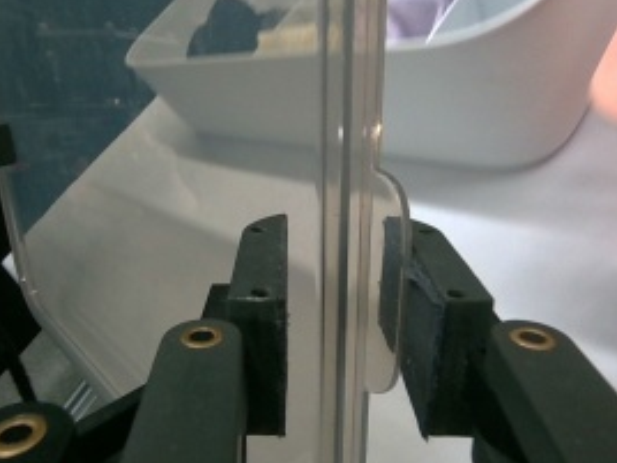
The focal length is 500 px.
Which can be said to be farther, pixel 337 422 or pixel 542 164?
pixel 542 164

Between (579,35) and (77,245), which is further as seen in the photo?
(77,245)

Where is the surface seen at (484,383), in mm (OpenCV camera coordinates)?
(25, 21, 71)

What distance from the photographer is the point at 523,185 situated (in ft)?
0.714

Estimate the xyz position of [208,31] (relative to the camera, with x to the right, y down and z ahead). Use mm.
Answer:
(-36, -71, 176)

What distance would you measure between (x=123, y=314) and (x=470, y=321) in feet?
0.669

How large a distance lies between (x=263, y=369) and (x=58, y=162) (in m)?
0.231

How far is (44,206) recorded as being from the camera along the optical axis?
28.0cm

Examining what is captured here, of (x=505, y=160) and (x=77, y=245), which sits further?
(x=77, y=245)

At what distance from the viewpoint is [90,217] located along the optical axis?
25.3 cm

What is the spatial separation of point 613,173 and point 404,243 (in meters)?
0.159

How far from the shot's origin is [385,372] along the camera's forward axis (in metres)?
0.088

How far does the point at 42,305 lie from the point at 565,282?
0.917ft

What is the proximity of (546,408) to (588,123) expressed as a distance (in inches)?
8.01

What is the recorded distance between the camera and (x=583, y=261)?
0.185m

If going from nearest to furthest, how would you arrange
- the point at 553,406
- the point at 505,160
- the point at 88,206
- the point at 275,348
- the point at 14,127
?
the point at 553,406 → the point at 275,348 → the point at 505,160 → the point at 88,206 → the point at 14,127

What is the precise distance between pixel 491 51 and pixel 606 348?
4.15 inches

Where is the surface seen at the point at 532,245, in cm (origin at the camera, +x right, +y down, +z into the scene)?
(8.8, 0.5, 19.8)

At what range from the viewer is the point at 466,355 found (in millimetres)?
76

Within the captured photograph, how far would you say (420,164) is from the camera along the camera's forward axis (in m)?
0.254

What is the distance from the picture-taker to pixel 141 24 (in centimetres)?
19.8

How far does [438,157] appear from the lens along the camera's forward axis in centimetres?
23.7

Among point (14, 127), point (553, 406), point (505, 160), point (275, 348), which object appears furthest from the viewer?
point (14, 127)
